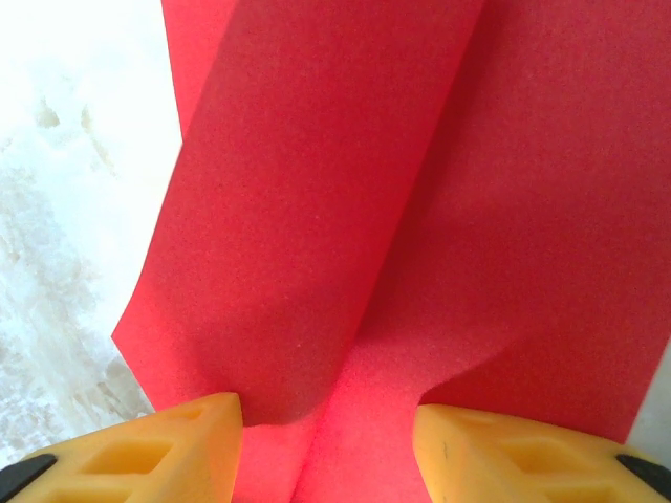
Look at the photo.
- Is the separation between the surface at (222, 318) and the camera under 50 millimetres? Return a boolean.
- False
- Quick one: depth of the surface at (352, 135), in millimeters?
- 76 millimetres.
- Judging from the image, how far is the surface at (584, 72) from the surface at (382, 484), in millimeters?
- 98 millimetres.
- Compute the depth of the surface at (382, 484) in camera coordinates. (Unit: millimeters)
- 102 millimetres.
- Compared with the surface at (31, 352), is the surface at (271, 323) closer to the camera? Return a boolean.
- True
- What is the distance between the camera and the surface at (365, 187), in millimeters?
- 78 millimetres.
